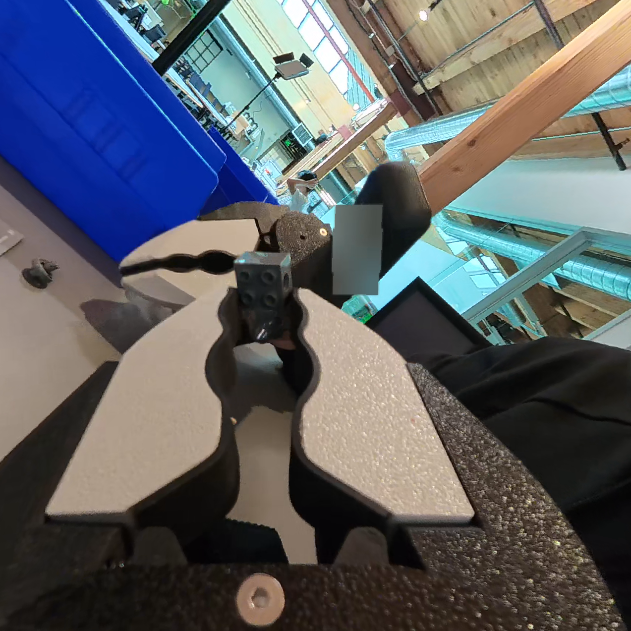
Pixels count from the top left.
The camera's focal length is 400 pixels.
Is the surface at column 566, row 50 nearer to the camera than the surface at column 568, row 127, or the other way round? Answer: the surface at column 566, row 50
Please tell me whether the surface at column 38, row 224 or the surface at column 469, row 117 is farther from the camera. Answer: the surface at column 469, row 117
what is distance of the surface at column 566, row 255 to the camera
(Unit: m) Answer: 3.19 metres
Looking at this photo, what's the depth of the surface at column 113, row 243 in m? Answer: 0.28 metres
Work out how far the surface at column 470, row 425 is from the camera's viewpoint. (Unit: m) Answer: 0.08 metres
